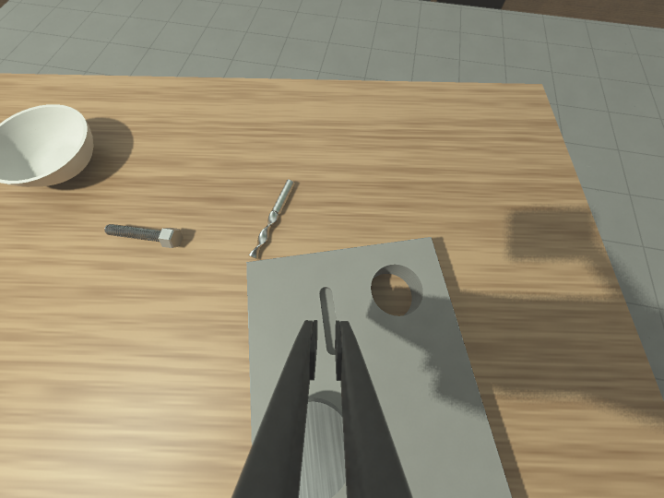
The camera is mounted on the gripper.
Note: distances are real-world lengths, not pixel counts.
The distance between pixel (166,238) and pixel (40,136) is 18.8cm.
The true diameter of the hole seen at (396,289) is 3.7cm.
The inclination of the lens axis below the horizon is 69°.
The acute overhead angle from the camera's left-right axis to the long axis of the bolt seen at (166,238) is 8°.
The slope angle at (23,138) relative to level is 55°.
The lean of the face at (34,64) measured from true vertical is 90°.
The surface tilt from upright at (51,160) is 90°.
